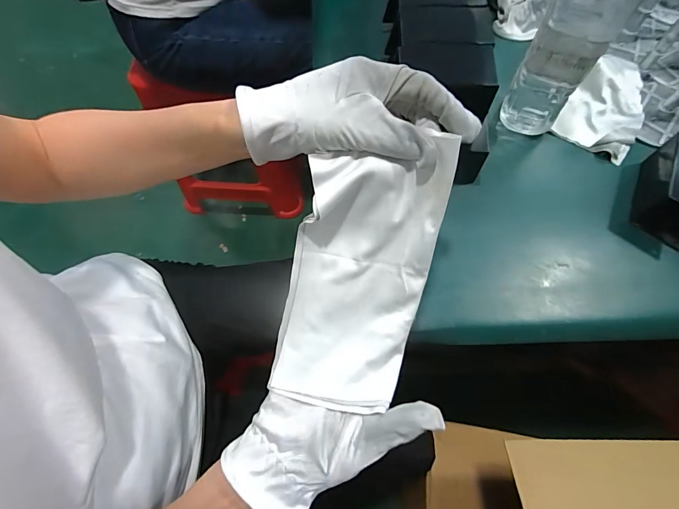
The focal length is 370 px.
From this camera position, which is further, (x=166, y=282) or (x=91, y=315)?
(x=166, y=282)

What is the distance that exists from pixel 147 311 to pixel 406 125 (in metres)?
0.348

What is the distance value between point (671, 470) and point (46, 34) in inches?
98.76

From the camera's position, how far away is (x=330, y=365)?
297 mm

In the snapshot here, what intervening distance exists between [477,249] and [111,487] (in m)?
0.433

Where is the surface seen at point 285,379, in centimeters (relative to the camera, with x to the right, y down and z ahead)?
(-4.4, 10.2, 30.1)

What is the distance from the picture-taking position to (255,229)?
1261 millimetres

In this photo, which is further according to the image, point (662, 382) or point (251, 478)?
point (662, 382)

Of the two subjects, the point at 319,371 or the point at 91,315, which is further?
the point at 91,315

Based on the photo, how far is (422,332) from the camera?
37.9 centimetres

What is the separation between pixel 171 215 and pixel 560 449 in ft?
3.979

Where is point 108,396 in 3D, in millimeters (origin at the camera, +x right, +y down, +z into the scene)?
(-220, 135, 352)

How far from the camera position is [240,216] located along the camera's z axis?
1.259 meters

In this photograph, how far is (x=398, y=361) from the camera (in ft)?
0.998

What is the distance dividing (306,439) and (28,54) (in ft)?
7.532

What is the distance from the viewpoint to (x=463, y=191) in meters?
0.434

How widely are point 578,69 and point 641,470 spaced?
440 mm

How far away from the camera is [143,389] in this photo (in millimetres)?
378

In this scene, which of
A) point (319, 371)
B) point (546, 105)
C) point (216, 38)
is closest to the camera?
point (319, 371)

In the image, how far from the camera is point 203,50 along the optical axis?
681mm

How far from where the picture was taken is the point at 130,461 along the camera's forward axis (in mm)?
352

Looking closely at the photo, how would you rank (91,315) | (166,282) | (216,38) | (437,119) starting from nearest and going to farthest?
(437,119)
(91,315)
(166,282)
(216,38)

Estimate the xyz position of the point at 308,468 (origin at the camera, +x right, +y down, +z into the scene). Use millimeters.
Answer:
(-22, 155, 269)
